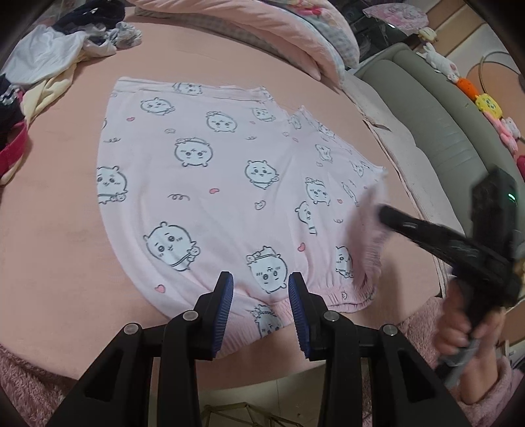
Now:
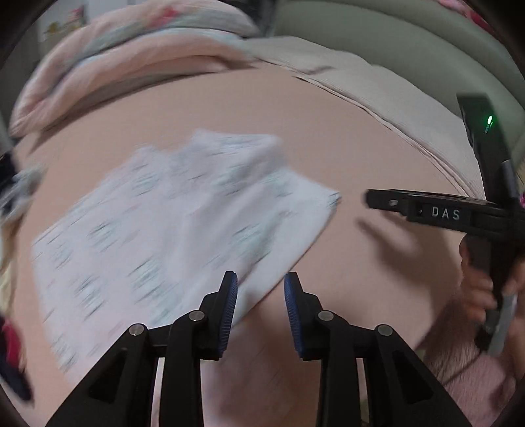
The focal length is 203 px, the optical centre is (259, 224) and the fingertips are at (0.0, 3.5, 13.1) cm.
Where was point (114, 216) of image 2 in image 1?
[235, 117]
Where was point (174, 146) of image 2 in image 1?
[284, 107]
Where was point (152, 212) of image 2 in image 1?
[273, 137]
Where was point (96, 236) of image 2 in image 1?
[212, 116]
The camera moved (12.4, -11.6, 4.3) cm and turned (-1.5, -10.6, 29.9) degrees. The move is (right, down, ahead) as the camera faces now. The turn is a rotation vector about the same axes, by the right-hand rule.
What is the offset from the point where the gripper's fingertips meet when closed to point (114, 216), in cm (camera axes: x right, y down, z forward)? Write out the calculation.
Same point in image 1: (235, 117)
Lens distortion: too large to triangulate
Depth by eye: about 20.7 cm
Right of the camera: about -18.4 cm
Down from the camera: about -1.0 cm
From the fingertips = (right, down, depth) - fingertips = (-18.4, -1.0, 20.7) - (0.0, 3.5, 13.1) = (-18.4, -4.5, 7.6) cm
Between the fingers? no
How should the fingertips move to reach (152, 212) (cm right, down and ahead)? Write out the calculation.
Same point in image 1: (273, 137)
Lens distortion: too large to triangulate
Depth by eye: about 21.4 cm
Right of the camera: about -12.6 cm
Down from the camera: about -1.5 cm
From the fingertips = (right, down, depth) - fingertips = (-12.6, -1.5, 21.4) - (0.0, 3.5, 13.1) = (-12.6, -5.0, 8.3) cm
Between the fingers? no
